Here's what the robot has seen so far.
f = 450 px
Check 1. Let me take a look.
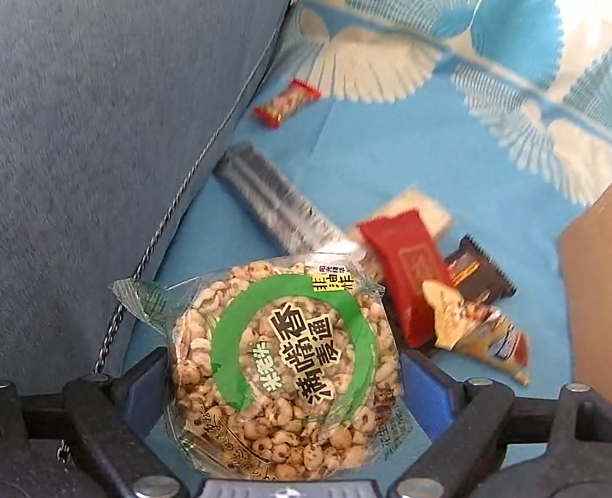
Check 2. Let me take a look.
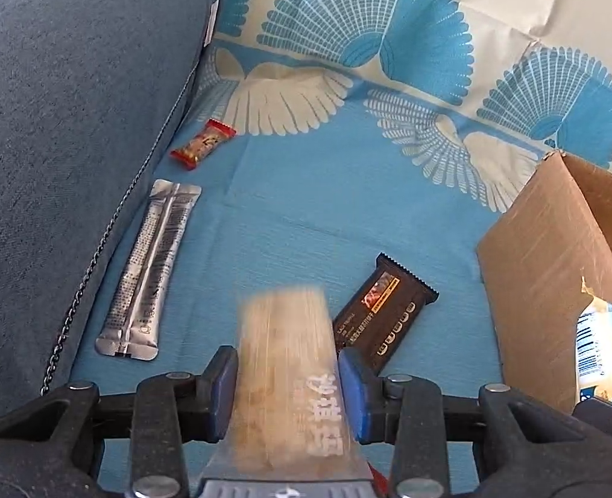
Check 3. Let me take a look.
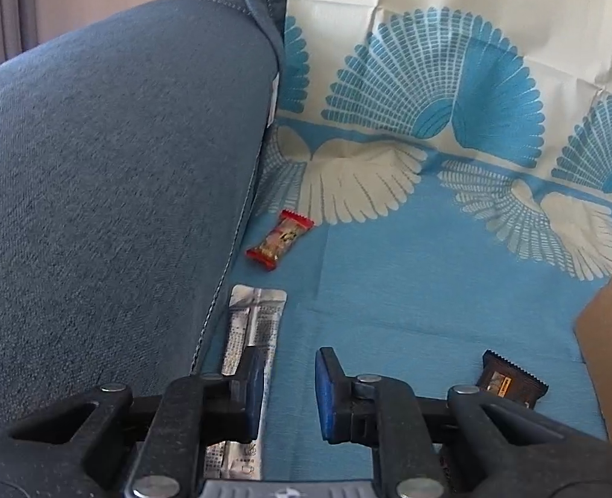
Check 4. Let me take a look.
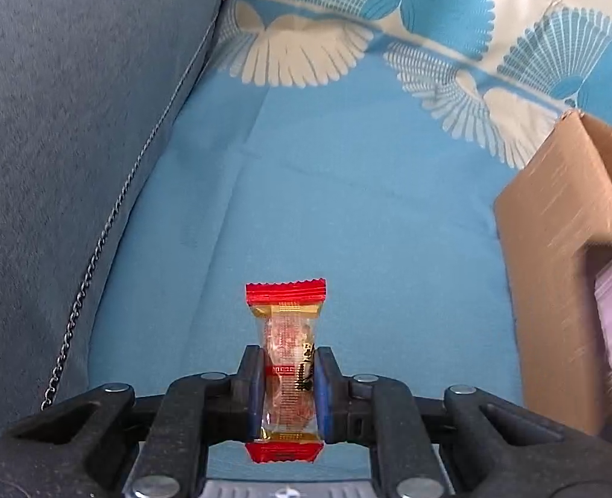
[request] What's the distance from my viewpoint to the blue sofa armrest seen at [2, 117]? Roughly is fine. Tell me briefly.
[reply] Maybe 14 cm.
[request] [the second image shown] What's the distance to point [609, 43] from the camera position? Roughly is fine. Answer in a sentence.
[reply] I'd estimate 49 cm.
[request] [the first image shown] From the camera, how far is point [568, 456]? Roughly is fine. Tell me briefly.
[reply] 6 cm.
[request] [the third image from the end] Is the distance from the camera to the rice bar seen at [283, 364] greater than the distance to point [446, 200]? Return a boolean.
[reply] false
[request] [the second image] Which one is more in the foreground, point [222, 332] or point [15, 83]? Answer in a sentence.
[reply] Point [15, 83] is closest.
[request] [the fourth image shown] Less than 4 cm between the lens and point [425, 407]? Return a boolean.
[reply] false
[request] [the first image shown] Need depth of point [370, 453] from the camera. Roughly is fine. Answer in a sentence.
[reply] It's roughly 13 cm from the lens.
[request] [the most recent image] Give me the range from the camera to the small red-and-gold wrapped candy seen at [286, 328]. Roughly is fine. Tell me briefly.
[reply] Around 16 cm.
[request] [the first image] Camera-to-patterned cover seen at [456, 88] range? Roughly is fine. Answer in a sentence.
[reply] Its depth is about 47 cm.
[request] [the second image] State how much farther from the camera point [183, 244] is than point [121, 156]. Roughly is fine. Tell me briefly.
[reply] 6 cm more distance.
